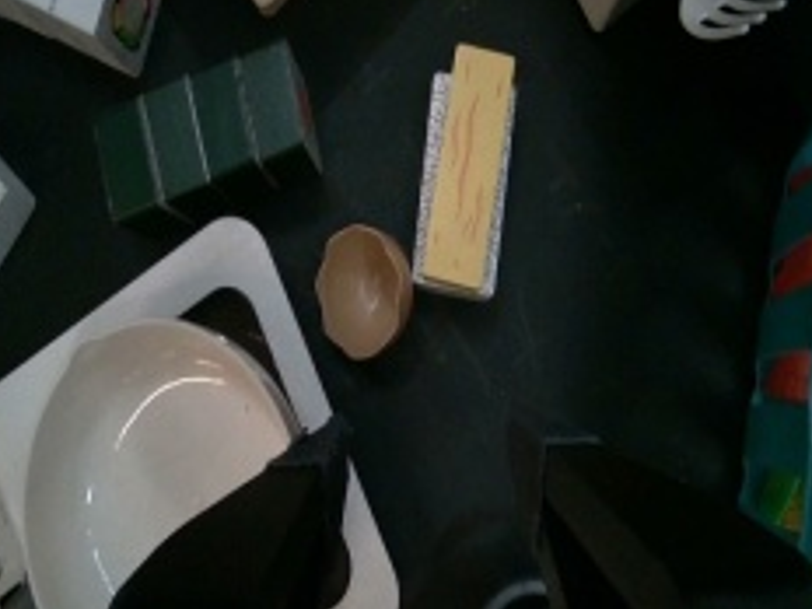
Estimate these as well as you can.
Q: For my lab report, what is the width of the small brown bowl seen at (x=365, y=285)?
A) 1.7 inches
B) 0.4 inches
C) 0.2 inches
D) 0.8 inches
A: A
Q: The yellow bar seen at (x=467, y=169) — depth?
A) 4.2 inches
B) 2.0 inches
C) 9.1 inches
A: C
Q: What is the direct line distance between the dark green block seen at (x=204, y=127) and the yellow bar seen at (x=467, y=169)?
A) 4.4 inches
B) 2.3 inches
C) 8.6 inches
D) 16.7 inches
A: A
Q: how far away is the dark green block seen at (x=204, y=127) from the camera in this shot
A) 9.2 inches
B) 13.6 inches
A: A
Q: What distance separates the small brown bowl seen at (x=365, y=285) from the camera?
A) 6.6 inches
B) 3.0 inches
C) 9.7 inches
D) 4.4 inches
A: C
